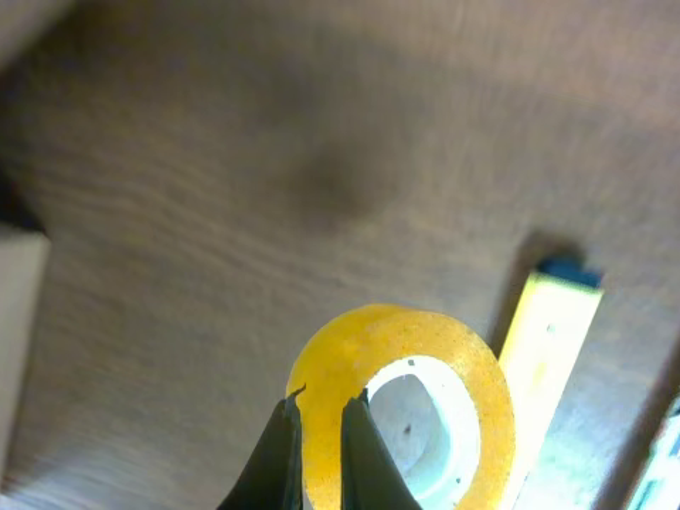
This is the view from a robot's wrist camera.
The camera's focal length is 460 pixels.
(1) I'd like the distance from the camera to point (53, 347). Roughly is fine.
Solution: 0.20 m
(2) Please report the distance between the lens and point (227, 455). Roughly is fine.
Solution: 0.20 m
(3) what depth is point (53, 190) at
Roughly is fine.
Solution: 0.19 m
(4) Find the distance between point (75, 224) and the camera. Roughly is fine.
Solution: 0.19 m
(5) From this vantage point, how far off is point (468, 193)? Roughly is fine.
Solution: 0.18 m
